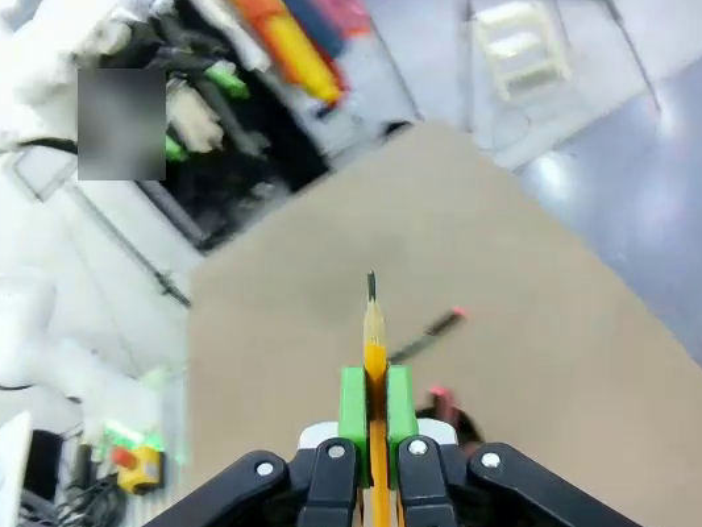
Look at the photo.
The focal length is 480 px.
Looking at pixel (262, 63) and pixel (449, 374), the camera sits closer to pixel (449, 374).
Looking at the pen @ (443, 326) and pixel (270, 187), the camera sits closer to the pen @ (443, 326).
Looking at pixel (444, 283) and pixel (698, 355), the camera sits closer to pixel (444, 283).
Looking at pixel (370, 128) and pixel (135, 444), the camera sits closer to pixel (135, 444).
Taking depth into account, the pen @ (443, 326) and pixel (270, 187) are 274.1 cm apart.
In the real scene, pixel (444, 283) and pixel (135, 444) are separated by 69.8 cm, point to point.
